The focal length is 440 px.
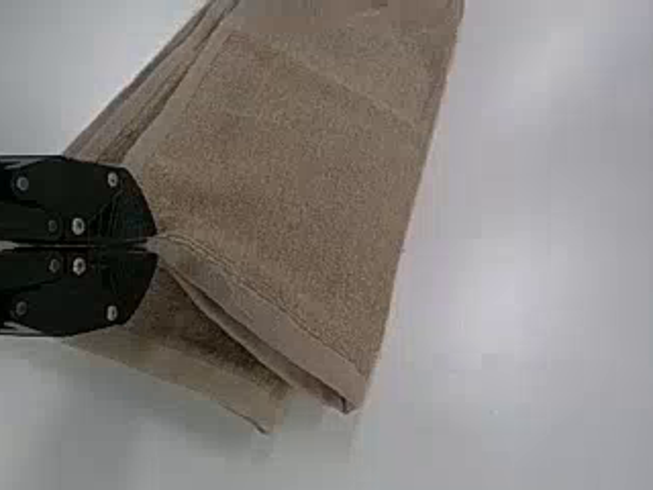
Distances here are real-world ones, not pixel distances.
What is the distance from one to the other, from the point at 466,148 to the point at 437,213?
76 millimetres

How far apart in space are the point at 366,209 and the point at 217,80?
0.117 meters

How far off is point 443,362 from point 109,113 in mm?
244

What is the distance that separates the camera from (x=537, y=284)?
33.7cm

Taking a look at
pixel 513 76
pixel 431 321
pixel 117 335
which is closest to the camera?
pixel 117 335

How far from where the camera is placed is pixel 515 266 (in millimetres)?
336

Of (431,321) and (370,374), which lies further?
(431,321)

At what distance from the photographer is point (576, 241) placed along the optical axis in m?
0.374

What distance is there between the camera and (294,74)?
0.937ft

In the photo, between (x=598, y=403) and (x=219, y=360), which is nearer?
(x=219, y=360)

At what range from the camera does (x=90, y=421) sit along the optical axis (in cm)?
19.1

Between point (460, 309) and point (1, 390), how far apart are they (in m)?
0.257

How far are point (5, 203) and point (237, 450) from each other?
0.496ft

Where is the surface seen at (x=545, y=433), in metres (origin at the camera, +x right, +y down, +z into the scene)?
(0.140, 0.121, 0.289)

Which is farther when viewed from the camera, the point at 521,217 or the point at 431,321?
the point at 521,217

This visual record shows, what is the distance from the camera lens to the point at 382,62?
0.327m

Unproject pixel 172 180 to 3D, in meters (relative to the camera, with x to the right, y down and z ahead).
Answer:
(-0.082, -0.034, 0.230)

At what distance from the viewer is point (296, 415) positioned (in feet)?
0.754

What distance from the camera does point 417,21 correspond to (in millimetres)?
357

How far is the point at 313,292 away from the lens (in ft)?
0.758

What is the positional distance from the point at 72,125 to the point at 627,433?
410mm

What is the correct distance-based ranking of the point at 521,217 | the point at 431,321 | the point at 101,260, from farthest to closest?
the point at 521,217 → the point at 431,321 → the point at 101,260

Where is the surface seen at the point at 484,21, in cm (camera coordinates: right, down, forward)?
(15.8, -22.5, 44.9)
